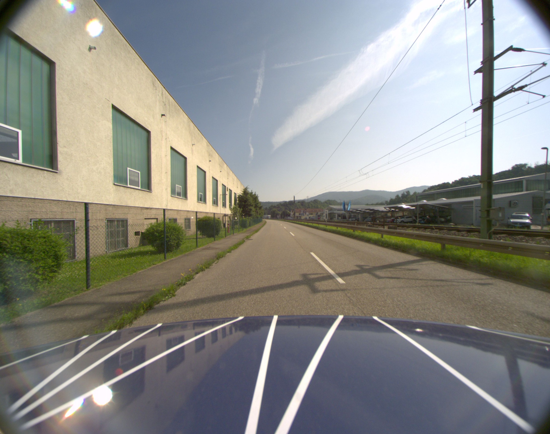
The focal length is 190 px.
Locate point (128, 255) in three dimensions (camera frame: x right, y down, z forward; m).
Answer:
(-6.43, 1.60, 8.42)

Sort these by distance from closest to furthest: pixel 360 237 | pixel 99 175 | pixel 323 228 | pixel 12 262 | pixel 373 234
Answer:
pixel 12 262 < pixel 99 175 < pixel 360 237 < pixel 373 234 < pixel 323 228

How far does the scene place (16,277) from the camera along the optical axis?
128 inches

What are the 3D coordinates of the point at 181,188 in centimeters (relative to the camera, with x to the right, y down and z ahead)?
(-846, -273, 1729)

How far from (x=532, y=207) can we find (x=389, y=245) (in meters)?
36.5

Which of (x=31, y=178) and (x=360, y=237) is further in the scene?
(x=360, y=237)

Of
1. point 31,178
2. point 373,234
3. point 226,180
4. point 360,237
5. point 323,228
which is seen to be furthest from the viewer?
point 226,180

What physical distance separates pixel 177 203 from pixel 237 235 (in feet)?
18.7

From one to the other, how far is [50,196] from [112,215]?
2718 millimetres

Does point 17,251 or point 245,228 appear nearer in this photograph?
point 17,251

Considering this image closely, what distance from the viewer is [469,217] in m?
30.7

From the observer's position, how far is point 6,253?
10.7 ft

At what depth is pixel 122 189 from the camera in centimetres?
1019

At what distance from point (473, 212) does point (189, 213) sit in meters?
37.2

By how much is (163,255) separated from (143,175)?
836 centimetres

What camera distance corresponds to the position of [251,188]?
44449 millimetres

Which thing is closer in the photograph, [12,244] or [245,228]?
[12,244]

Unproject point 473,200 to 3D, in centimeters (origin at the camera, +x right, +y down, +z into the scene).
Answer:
(3051, -289, 2983)

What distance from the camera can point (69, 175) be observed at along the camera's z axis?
7451 mm

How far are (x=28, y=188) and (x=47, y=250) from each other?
449 centimetres

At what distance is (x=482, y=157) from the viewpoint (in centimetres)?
801

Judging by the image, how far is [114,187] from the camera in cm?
957

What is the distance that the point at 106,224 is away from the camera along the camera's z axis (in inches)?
360
